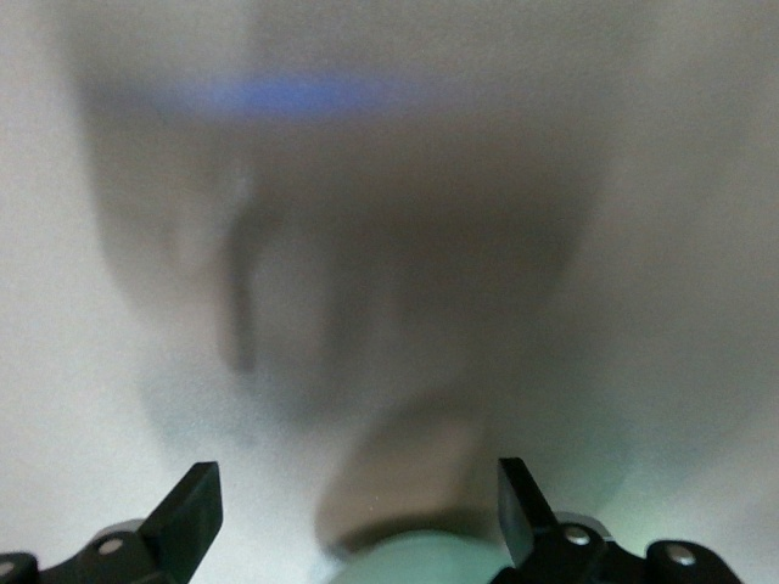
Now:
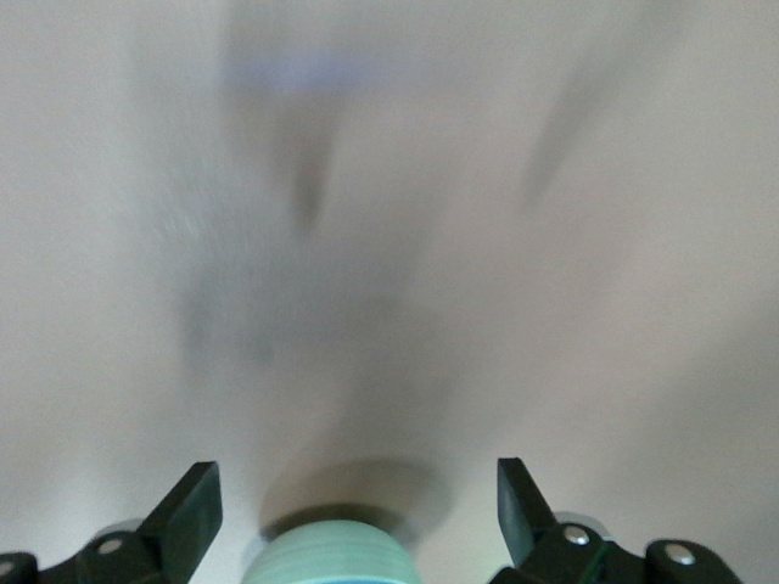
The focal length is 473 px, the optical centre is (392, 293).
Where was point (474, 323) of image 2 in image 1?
[620, 191]
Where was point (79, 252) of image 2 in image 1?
out of view
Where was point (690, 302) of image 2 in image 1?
out of view
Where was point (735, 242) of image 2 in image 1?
out of view
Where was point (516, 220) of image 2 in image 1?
out of view
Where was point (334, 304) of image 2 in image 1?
[348, 184]
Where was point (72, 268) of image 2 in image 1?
out of view
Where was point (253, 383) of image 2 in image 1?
[249, 347]
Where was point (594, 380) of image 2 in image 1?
out of view
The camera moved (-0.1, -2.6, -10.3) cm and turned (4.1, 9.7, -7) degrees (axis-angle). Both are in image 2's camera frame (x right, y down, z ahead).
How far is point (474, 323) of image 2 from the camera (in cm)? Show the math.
In image 1: (620, 191)
Lens distortion: small
Without the rotation = (620, 191) rotated by (-4.1, -9.7, 7) degrees = (534, 253)
Parallax in y = 253 - 323 = -70 px
Pixels from centre = 253 - 293 = -40 px
Depth = (focal length * move down - pixels from centre * move ahead) / parallax = (473 * (-2.6) - (-40) * (-10.3)) / (-70) = (-1229.8 - 412) / (-70) = -1641.8 / (-70) = 23.5 cm
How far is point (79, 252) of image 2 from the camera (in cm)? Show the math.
In image 1: out of view, so can't triangulate
Depth by eye ≈ 18.6 cm
